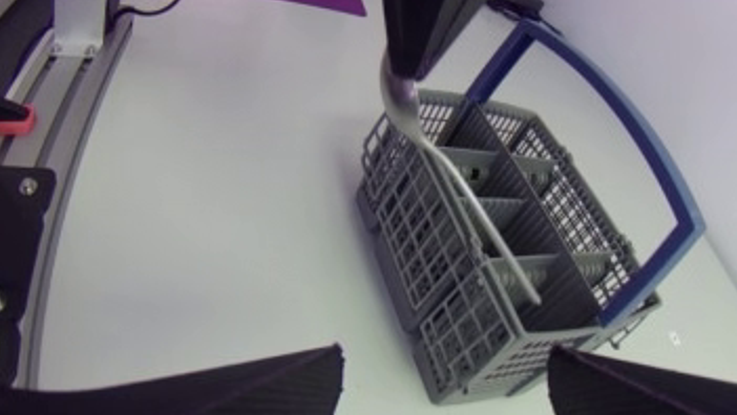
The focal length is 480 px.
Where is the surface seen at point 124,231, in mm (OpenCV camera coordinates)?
(-189, 16, 334)

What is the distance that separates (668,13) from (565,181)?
67.5 centimetres

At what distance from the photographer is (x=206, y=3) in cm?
60.1

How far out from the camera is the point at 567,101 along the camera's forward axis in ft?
2.631

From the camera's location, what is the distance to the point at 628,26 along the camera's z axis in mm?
868

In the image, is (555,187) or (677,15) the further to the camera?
(677,15)

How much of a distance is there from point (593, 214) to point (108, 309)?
0.374 m

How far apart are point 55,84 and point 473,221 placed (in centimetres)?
37.6

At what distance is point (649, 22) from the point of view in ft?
2.667

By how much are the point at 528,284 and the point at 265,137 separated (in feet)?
0.937

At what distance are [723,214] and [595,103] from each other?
0.338 metres

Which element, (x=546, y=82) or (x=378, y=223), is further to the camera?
(x=546, y=82)

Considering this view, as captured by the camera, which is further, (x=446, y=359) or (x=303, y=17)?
(x=303, y=17)

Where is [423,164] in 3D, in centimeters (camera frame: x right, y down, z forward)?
(3.6, -2.9, 32.1)

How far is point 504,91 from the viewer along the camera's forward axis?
0.720 m

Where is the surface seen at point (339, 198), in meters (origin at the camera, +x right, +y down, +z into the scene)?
(-0.027, -0.009, 0.433)

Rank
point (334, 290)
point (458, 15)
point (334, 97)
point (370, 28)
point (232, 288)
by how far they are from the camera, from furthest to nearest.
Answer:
1. point (370, 28)
2. point (334, 97)
3. point (334, 290)
4. point (232, 288)
5. point (458, 15)

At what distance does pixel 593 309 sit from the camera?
0.897 ft

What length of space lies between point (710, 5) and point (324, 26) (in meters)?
0.707

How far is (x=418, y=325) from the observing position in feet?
1.091

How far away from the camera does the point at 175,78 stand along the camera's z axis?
47.2 centimetres

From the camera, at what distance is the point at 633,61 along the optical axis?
2.813 feet

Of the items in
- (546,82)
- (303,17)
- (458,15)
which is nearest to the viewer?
(458,15)
